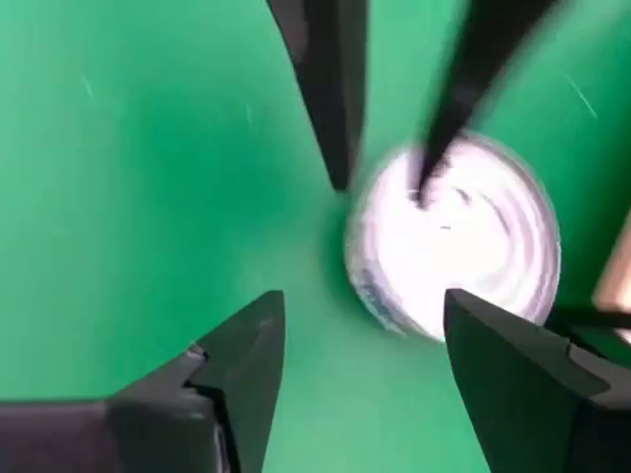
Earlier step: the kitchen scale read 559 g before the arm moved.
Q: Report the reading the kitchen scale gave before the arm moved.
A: 559 g
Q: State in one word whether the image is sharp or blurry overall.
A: Blurry
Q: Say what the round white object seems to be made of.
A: Possibly shiny plastic
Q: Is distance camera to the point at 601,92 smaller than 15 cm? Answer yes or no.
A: no
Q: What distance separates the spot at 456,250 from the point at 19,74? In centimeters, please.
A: ~18.4 cm
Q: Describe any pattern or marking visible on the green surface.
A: It is mostly plain, with a few faint, pale streaks.
